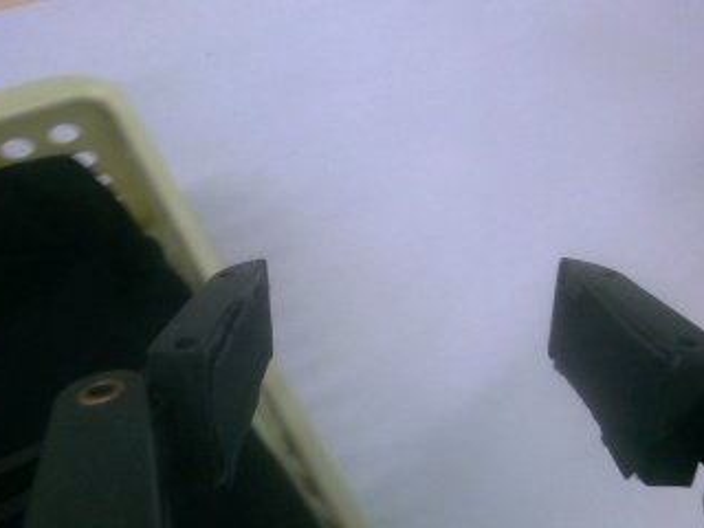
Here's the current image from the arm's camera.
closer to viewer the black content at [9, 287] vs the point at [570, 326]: the point at [570, 326]
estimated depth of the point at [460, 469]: 8.5 inches
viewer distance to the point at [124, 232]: 7.9 inches
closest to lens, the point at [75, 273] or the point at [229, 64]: the point at [75, 273]
